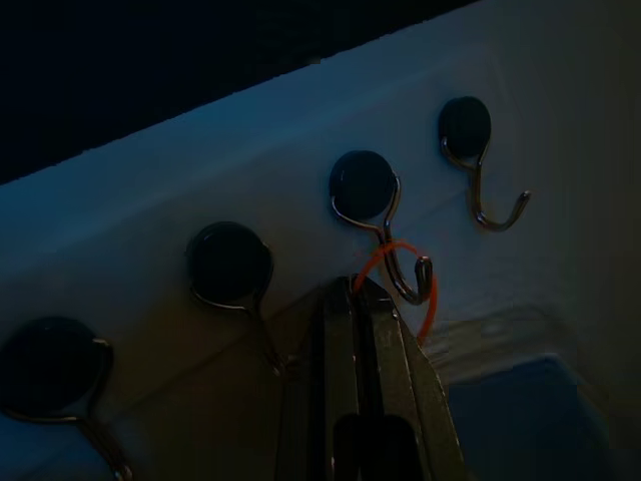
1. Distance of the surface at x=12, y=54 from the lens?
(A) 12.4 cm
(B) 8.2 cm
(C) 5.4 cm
(B) 8.2 cm
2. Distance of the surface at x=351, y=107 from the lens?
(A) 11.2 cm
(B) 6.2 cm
(A) 11.2 cm
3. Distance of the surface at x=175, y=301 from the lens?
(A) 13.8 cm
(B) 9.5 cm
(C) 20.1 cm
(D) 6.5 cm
(B) 9.5 cm
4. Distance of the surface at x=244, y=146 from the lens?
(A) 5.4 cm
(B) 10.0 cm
(B) 10.0 cm
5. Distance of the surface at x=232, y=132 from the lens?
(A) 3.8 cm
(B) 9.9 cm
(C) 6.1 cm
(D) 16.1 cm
(B) 9.9 cm
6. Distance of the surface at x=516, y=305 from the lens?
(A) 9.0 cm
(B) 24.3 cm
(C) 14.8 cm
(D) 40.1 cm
(C) 14.8 cm
